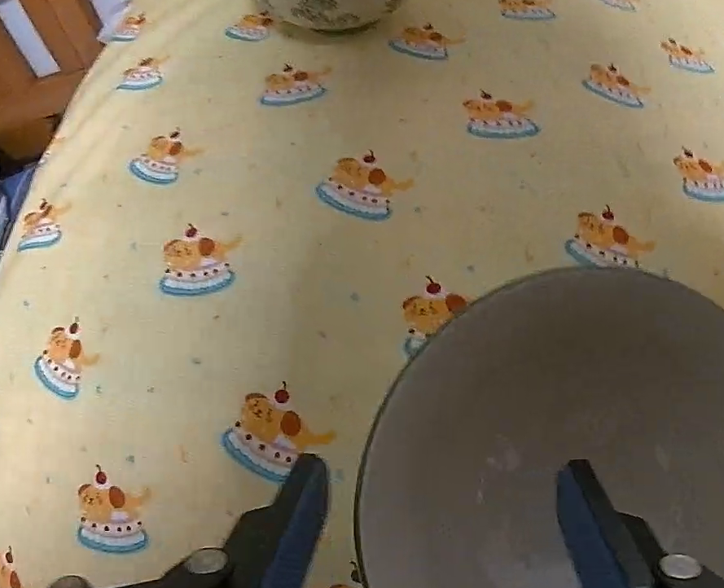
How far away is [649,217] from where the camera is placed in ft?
0.676

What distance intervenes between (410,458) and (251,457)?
98mm

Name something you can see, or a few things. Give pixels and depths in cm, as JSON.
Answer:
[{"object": "yellow cloth", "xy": [434, 158], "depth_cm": 23.0}, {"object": "grey-white bowl", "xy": [502, 419], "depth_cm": 11.1}]

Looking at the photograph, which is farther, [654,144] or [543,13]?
[543,13]

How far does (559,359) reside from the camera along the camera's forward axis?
4.47 inches

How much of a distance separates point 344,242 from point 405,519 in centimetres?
13.7

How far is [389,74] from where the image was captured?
0.851 ft

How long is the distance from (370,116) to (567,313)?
0.170 meters

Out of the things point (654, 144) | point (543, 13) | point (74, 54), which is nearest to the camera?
point (654, 144)

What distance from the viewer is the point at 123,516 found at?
17.4 cm

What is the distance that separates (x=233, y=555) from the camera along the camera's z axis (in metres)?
0.075

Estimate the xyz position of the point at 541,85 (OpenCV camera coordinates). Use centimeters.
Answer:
(9.5, -11.8, 24.8)

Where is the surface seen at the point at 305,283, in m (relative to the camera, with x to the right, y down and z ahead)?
(-0.024, -0.004, 0.208)

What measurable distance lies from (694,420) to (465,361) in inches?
2.62

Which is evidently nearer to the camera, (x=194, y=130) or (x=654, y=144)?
(x=654, y=144)

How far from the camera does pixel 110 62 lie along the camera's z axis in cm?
29.9

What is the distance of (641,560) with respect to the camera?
0.065 metres

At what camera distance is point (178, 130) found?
25.8 cm
